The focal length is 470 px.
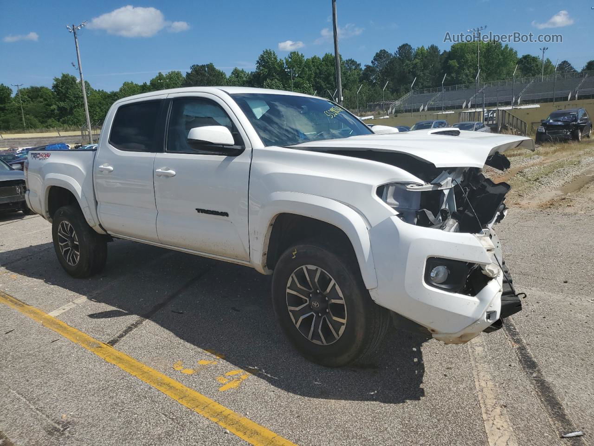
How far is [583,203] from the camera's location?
8734 millimetres

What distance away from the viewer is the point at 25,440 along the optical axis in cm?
272

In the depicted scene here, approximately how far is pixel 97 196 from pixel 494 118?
42562 mm

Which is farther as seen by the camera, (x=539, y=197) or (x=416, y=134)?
(x=539, y=197)

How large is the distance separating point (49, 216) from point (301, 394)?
4.41 meters

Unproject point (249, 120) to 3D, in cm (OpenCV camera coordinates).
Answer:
(-39, -86, 390)

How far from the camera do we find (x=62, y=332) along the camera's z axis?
4195 millimetres

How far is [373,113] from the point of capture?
68250mm

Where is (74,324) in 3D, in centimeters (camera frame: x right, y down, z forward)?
(-207, 95, 436)

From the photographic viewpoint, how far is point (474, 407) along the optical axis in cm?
287

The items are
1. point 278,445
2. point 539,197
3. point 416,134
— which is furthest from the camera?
point 539,197

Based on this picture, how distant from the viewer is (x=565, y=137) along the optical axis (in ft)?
69.7

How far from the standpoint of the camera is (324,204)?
10.1ft

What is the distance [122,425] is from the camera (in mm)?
2828

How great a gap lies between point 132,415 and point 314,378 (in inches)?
47.4

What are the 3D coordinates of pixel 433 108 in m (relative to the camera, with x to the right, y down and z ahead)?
(20.40, -17.07, 69.94)

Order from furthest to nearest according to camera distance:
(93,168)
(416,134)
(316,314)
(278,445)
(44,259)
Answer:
(44,259) > (93,168) > (416,134) > (316,314) > (278,445)

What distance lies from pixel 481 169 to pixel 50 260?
5976mm

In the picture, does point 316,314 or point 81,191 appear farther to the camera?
point 81,191

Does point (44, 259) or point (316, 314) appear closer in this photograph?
point (316, 314)

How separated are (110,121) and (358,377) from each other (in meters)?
3.80

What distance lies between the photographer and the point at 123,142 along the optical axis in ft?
16.0

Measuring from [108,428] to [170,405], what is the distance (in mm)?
380
